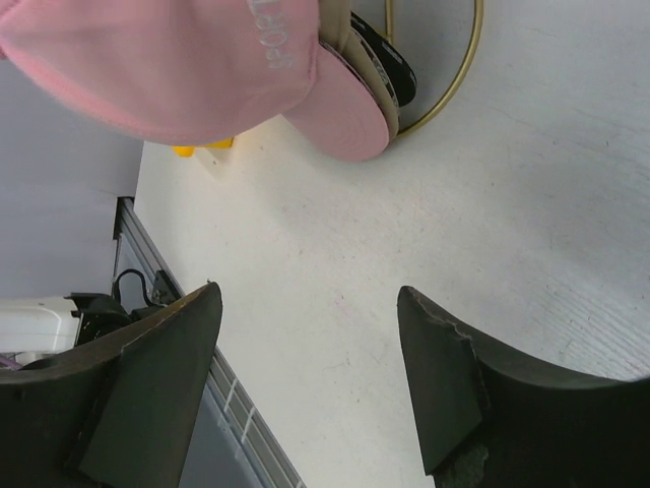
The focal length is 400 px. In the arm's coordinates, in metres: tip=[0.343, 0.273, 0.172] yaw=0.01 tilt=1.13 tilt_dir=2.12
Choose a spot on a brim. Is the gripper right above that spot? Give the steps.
Brim: pixel (339, 116)
Where the gripper would land: (489, 277)
Error right in the image ~ -0.055 m
Error up in the image ~ 0.096 m
Image right, in the arm's axes = (cos(yaw), sin(yaw)) = (cos(0.01), sin(0.01)) = (1.000, 0.010)
Image up, in the arm's axes = (-sin(yaw), cos(yaw)) = (-0.010, 1.000)
Move = error right * image right + error up * image up = -0.055 * (1.000, 0.010) + 0.096 * (-0.010, 1.000) = (-0.056, 0.095) m
New position = tip + move = (0.343, 0.273) + (-0.056, 0.095) = (0.287, 0.368) m
Length of the move = sqrt((-0.056)**2 + 0.095**2) = 0.110 m
Lined up (within 0.02 m)? 0.110 >= 0.02, so no
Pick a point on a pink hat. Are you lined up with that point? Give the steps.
Pink hat: pixel (173, 71)
Where the gripper would land: (489, 277)
Error right in the image ~ -0.035 m
Error up in the image ~ 0.083 m
Image right, in the arm's axes = (cos(yaw), sin(yaw)) = (cos(0.01), sin(0.01)) = (1.000, 0.010)
Image up, in the arm's axes = (-sin(yaw), cos(yaw)) = (-0.010, 1.000)
Move = error right * image right + error up * image up = -0.035 * (1.000, 0.010) + 0.083 * (-0.010, 1.000) = (-0.036, 0.083) m
New position = tip + move = (0.343, 0.273) + (-0.036, 0.083) = (0.307, 0.356) m
Length of the move = sqrt((-0.036)**2 + 0.083**2) = 0.090 m
Lined up (within 0.02 m)? 0.090 >= 0.02, so no
